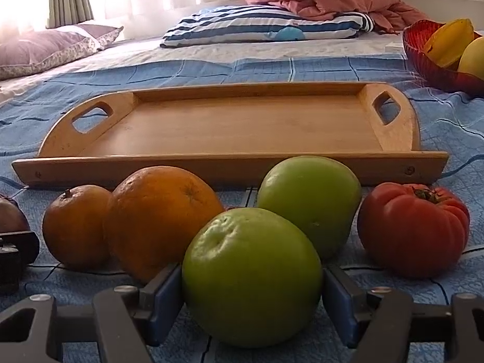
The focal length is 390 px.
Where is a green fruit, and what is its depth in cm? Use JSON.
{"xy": [251, 268], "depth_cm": 11.9}
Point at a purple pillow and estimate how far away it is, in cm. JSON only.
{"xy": [36, 52], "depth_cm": 121.9}
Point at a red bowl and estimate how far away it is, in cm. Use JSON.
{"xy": [447, 80], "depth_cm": 51.4}
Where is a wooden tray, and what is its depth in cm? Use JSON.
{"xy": [227, 134], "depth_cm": 38.8}
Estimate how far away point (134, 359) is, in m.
0.064
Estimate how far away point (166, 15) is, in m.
1.722
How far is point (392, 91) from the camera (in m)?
0.392
